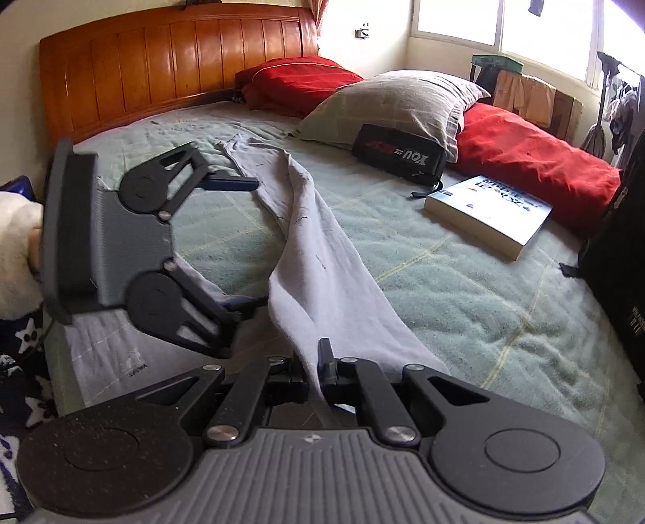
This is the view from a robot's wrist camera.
Q1. Between the wooden headboard at column 169, row 64 and the green blanket at column 462, row 290, which is at greater depth?
A1. the wooden headboard

Q2. Along the viewing direction, how far away is the book at column 487, row 214, in millimetres?
A2. 427mm

Q3. In this picture, how far from the camera is the black pouch at column 398, row 154, in millimetres?
A3. 570mm

